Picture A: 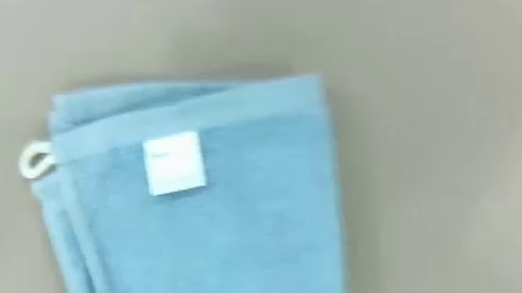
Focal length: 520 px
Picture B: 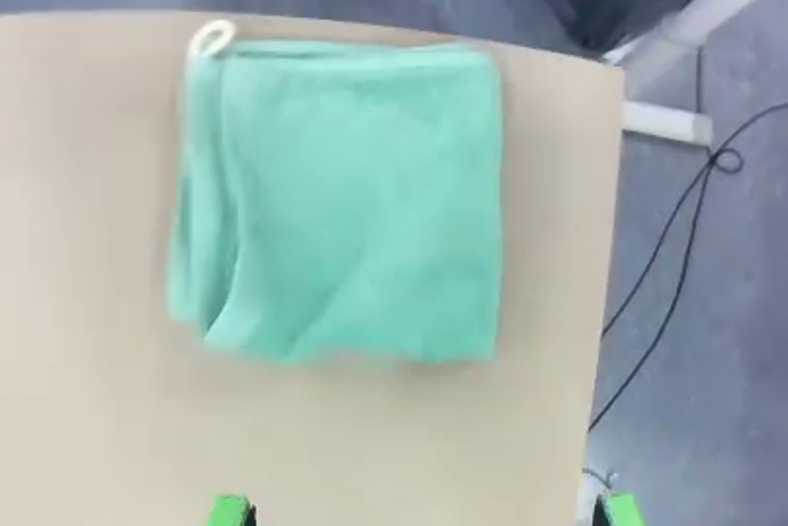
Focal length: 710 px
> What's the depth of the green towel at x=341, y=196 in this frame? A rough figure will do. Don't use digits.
Thirty-six centimetres
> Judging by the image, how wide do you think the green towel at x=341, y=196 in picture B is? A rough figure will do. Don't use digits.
Eighteen centimetres
